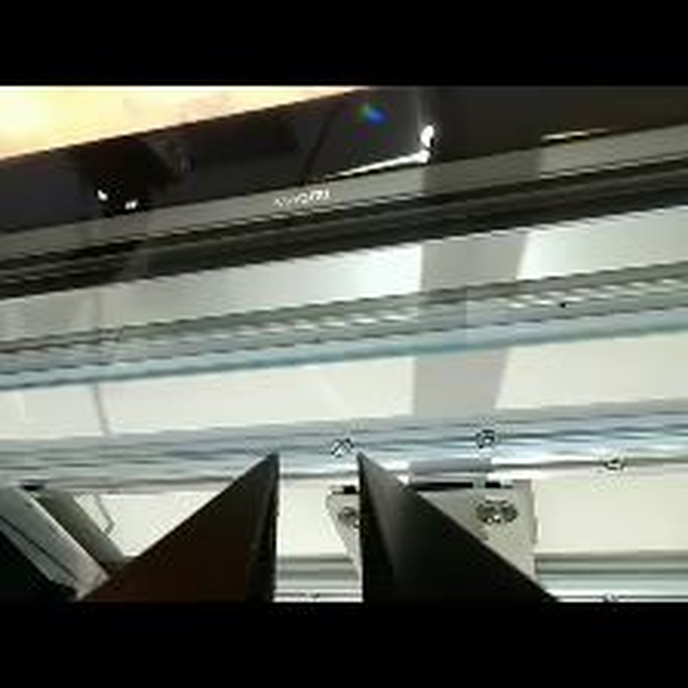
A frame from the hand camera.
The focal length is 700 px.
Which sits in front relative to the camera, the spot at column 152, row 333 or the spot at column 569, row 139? The spot at column 569, row 139
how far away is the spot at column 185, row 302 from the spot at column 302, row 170 84 millimeters
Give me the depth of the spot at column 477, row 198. 250 millimeters
